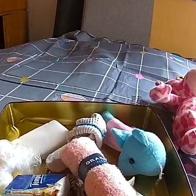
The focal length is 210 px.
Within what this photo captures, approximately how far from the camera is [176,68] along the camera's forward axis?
2.534ft

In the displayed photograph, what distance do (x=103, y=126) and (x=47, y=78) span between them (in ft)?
1.089

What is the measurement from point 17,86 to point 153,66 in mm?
504

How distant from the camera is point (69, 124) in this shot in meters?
0.380

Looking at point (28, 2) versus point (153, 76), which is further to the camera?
point (28, 2)

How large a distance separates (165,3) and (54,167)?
102.7 centimetres

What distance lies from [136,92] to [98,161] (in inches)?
14.28

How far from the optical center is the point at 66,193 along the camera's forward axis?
22.2cm

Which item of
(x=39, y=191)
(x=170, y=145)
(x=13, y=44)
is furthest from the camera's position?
(x=13, y=44)

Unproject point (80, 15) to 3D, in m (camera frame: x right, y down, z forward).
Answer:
(-0.078, -0.496, 1.162)

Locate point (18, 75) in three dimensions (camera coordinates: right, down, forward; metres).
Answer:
(-0.236, -0.076, 0.589)

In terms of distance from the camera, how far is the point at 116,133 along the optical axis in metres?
0.300

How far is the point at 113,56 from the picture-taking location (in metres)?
0.826

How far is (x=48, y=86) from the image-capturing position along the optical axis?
0.536 meters

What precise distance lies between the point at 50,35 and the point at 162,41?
81.2 centimetres

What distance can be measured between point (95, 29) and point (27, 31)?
1.992ft

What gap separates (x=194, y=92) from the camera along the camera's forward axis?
439 mm

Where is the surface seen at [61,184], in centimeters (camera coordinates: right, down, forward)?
(-3.9, 9.6, 21.1)

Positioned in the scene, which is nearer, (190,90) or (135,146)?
(135,146)

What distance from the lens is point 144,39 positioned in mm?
1023

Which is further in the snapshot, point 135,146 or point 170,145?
point 170,145

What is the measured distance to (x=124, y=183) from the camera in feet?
0.624

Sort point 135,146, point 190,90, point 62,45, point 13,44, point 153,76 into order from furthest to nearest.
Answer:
point 13,44 > point 62,45 > point 153,76 > point 190,90 > point 135,146
